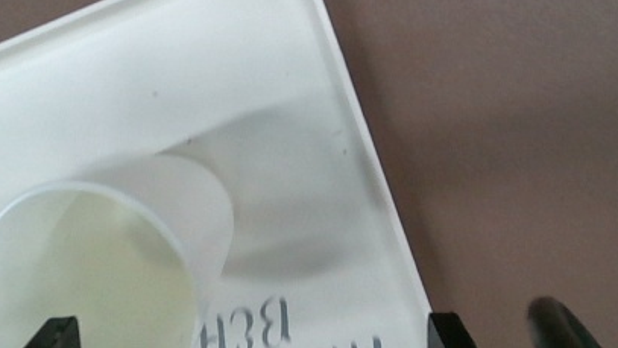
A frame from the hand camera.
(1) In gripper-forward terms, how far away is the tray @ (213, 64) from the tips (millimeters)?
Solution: Roughly 96 millimeters.
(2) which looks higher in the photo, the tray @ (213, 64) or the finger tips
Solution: The tray @ (213, 64) is higher in the photo.
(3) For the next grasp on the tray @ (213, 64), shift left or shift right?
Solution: Confirmed: left.
